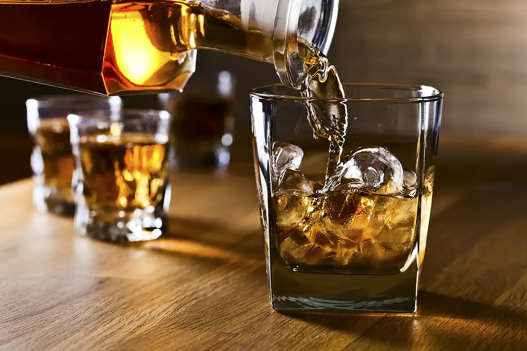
depth at the glass base at <343, 290> ... 44.7 cm
point <164, 285> depth from viewpoint ... 48.8 cm
measured depth of the ice cube at <369, 173> ... 43.8 cm
range to point <409, 267> ... 44.8 cm
measured depth of point <85, 291> ... 47.8 cm
depth at point <285, 116> ... 43.9 cm
